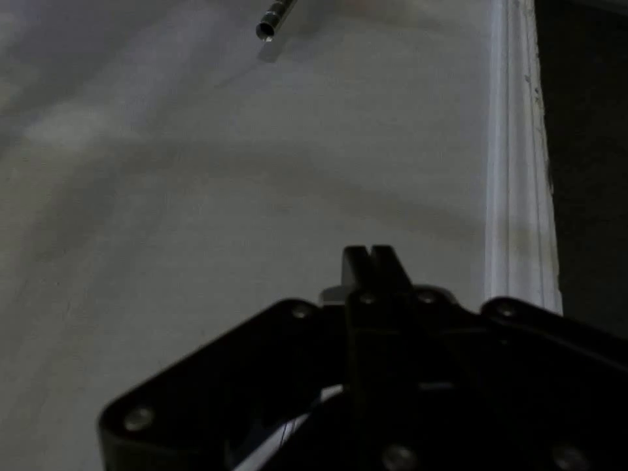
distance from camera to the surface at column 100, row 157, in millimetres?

Approximately 409 millimetres

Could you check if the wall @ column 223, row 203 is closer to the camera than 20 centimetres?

No

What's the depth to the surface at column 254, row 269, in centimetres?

Approximately 36.7 centimetres

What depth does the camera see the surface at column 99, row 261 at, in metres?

Approximately 0.352 metres

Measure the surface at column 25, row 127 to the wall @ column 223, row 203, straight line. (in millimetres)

Approximately 197 millimetres

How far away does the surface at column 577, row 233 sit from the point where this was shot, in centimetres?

Approximately 155.6 centimetres

